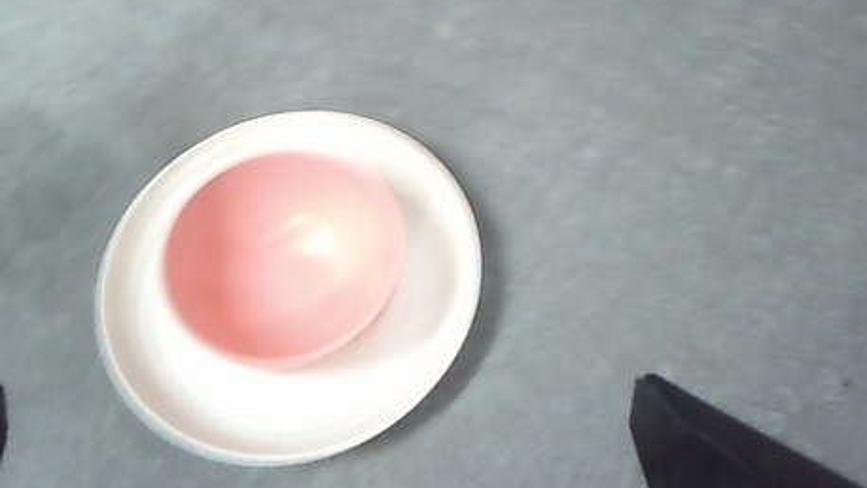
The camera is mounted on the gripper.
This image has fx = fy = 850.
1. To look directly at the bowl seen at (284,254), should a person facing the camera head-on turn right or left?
right
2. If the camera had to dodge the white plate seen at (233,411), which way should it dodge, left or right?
right
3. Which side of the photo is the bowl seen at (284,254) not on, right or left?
right
